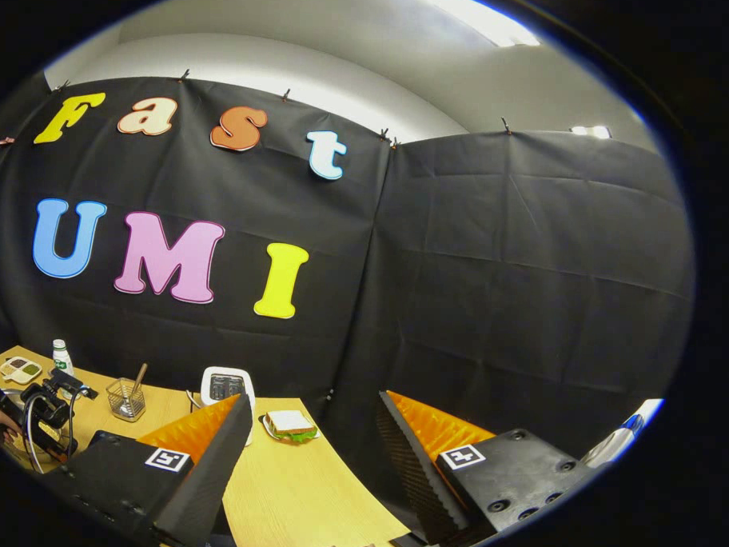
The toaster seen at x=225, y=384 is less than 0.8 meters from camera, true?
Yes.
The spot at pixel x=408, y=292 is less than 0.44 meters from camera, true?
No.
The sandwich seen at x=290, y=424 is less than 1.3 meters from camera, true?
Yes.
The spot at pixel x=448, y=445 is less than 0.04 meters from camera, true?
No.
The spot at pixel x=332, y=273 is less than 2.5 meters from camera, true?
Yes.
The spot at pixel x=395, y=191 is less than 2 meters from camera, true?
Yes.
